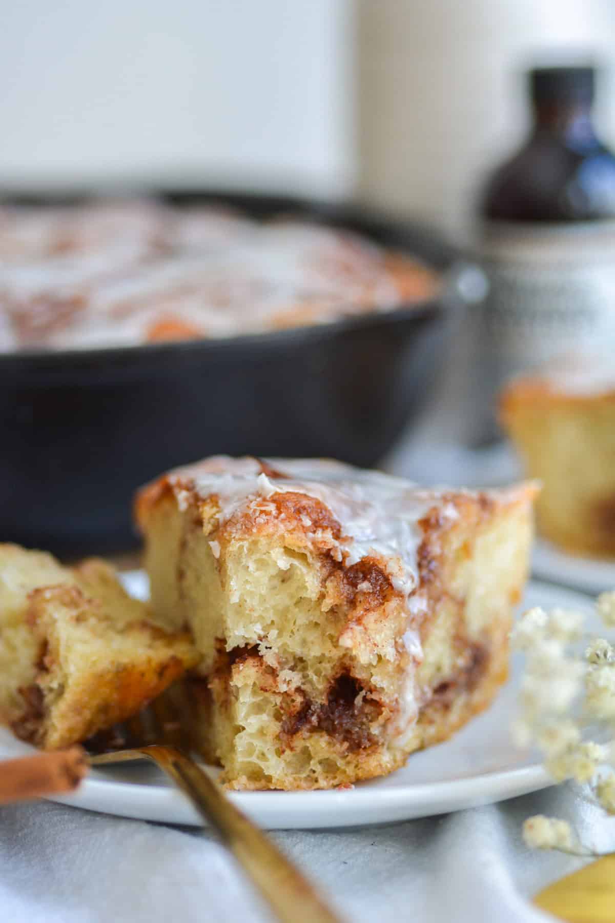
(1) how far is the torn bread piece @ (333, 612) from the black bottle cap @ (562, 85) in real life
Measure in millimeters.
Solution: about 342 mm
(2) What is the longest dimension of the black bottle cap (millimeters)?
Solution: about 24 mm
(3) Judging by the image, how wide do you think the torn bread piece @ (333, 612) is (millimeters)?
Solution: about 79 mm
(4) Determine whether the black bottle cap or the torn bread piece @ (333, 612) is closer to the camera.
Solution: the torn bread piece
